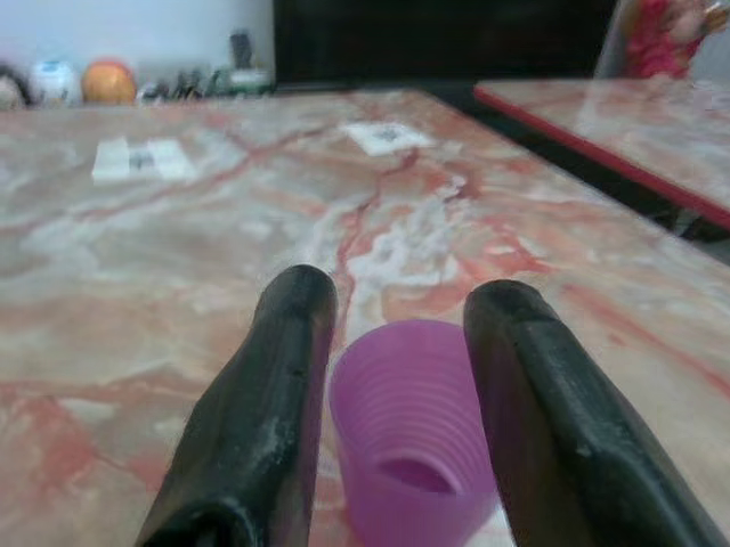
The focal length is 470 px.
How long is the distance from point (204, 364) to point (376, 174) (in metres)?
0.302

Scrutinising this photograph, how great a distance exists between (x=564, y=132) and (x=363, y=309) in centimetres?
48.5

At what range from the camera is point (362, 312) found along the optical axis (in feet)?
1.036

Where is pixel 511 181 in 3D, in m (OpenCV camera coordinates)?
(0.158, -0.100, 0.517)

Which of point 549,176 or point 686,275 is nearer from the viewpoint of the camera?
point 686,275

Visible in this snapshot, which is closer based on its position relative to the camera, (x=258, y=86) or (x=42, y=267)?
(x=42, y=267)

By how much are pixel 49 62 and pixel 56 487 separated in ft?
3.509

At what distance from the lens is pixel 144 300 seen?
1.014ft

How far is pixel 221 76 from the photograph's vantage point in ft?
3.764

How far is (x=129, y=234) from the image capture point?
37.3cm

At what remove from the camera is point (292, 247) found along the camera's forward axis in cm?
37.3

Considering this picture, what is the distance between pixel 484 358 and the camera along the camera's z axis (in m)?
0.090

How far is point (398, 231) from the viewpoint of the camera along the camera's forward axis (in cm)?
40.7

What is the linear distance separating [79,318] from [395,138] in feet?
1.412

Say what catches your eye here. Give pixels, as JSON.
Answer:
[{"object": "cup", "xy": [413, 427]}]

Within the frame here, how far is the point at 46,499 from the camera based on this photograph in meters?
0.198

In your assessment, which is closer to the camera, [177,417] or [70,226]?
[177,417]

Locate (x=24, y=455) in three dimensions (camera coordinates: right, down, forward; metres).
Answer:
(-0.158, 0.085, 0.214)
